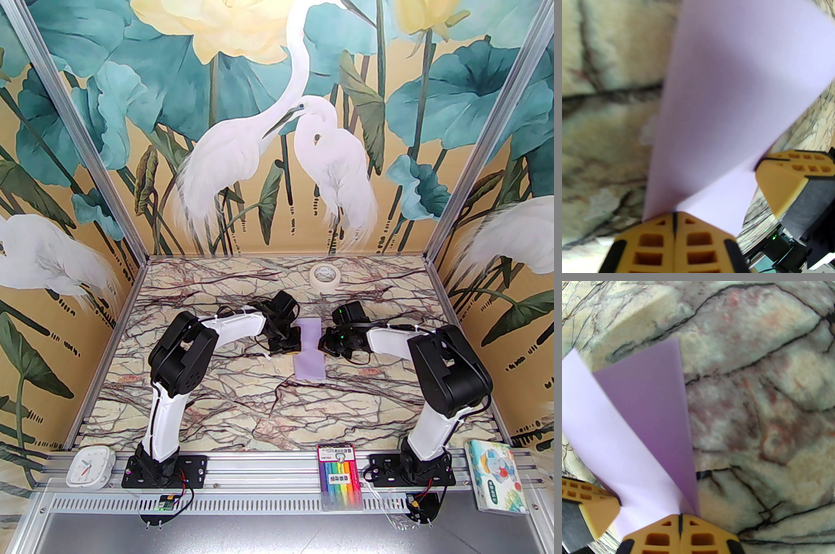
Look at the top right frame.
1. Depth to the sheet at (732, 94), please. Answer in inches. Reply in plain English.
The distance from the camera to the sheet at (732, 94) is 3.1 in.
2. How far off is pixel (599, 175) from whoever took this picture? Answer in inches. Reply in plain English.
The distance from the camera to pixel (599, 175) is 2.3 in.
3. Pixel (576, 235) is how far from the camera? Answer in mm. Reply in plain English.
The range from the camera to pixel (576, 235) is 61 mm.
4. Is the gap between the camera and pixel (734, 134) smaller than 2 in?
no
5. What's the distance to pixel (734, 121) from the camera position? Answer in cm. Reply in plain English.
Pixel (734, 121) lies at roughly 8.8 cm from the camera.
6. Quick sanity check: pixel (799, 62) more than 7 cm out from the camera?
yes
